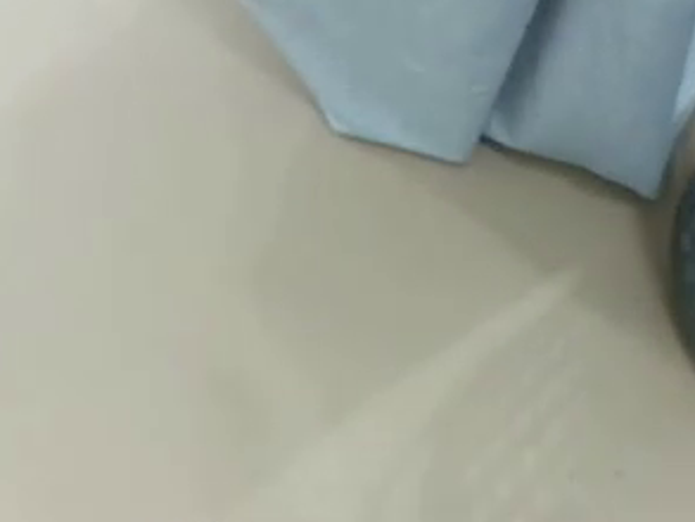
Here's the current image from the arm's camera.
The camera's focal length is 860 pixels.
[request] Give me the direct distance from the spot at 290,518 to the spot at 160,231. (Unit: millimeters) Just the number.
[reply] 170
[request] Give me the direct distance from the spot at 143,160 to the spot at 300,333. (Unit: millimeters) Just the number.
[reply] 137
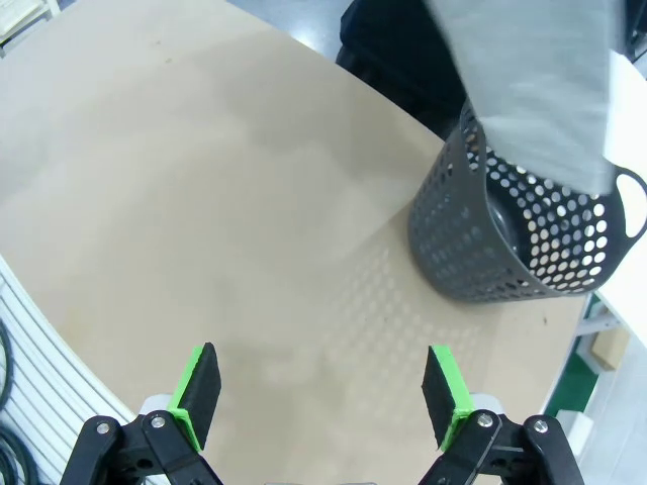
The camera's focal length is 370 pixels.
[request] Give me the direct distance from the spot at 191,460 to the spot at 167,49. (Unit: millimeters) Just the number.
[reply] 642
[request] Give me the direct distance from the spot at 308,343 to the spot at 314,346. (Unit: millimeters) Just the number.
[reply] 8
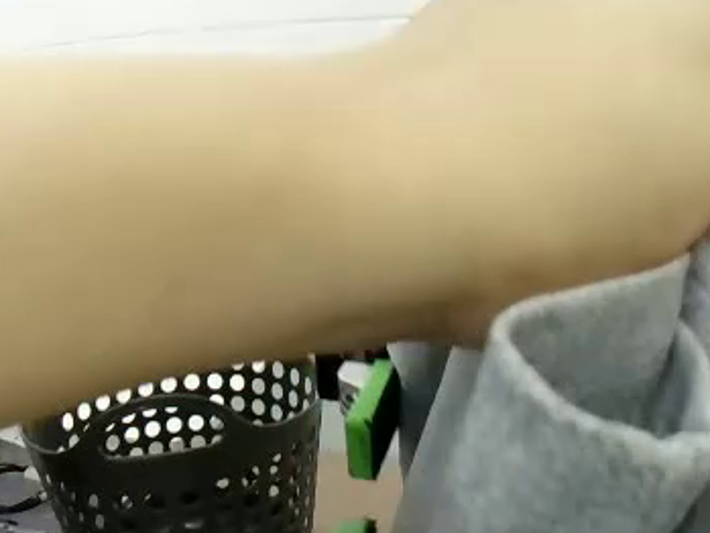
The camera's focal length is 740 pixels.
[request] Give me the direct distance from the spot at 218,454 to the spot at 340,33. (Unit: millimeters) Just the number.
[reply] 1504
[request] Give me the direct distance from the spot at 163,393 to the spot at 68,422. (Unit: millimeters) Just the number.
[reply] 95
